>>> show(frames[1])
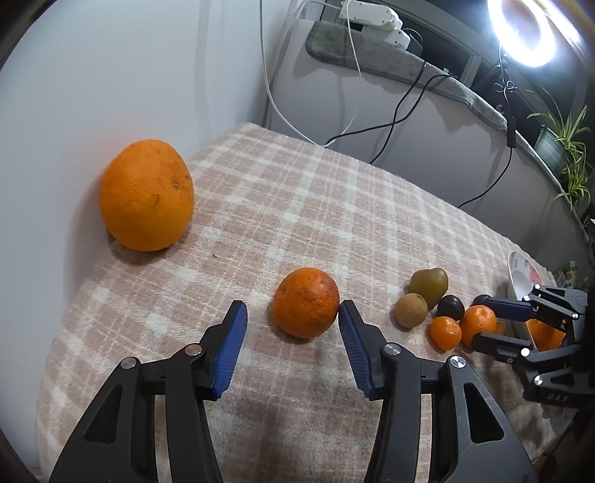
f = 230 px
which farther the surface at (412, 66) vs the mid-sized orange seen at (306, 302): the surface at (412, 66)
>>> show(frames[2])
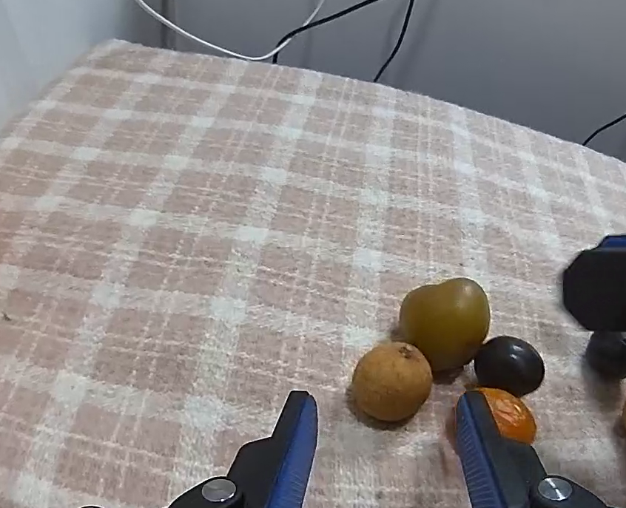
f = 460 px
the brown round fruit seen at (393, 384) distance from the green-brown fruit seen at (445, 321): 2.9 cm
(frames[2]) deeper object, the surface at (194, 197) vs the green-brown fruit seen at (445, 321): the surface at (194, 197)
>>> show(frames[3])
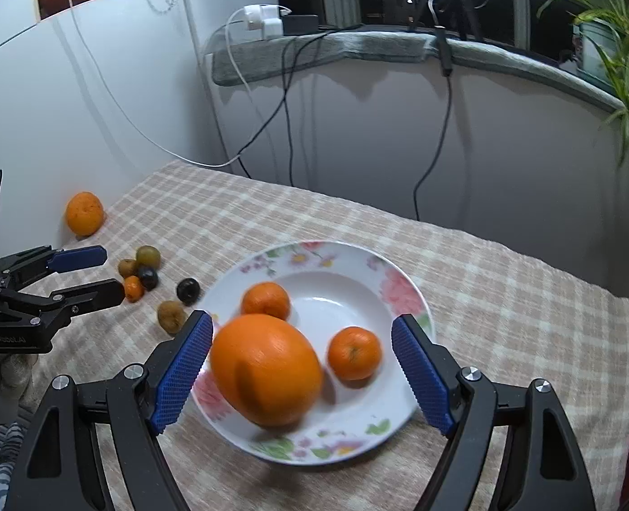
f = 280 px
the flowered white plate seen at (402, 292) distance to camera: 20.3 cm
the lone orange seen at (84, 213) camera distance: 33.1 cm
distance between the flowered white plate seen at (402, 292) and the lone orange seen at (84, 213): 46.4 cm
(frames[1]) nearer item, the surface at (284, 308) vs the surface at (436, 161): the surface at (284, 308)
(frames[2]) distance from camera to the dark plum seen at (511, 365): 13.8 cm
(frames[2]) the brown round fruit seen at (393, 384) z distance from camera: 13.0 cm
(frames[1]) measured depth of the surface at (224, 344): 8.0 cm
